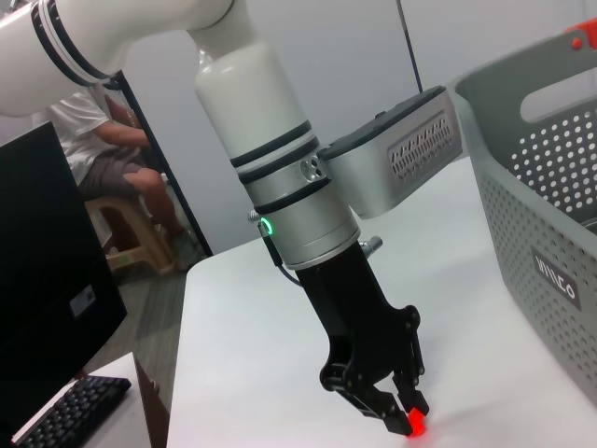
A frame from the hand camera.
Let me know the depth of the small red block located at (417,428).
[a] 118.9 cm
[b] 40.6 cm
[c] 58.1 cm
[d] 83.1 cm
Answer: [b]
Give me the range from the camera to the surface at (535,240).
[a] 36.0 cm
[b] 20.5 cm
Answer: [a]
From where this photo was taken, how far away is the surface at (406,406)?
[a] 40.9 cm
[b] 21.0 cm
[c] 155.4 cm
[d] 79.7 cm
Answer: [a]
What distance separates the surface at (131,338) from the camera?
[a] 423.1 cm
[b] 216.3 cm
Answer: [b]
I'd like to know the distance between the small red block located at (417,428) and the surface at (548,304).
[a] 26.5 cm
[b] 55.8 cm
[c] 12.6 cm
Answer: [c]
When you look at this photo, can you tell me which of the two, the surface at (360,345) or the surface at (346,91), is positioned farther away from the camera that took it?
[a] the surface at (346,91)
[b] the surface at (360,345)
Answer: [a]
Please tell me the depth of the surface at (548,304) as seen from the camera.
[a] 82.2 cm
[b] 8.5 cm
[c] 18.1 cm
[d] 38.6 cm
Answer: [d]
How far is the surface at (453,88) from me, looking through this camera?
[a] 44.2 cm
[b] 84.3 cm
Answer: [a]
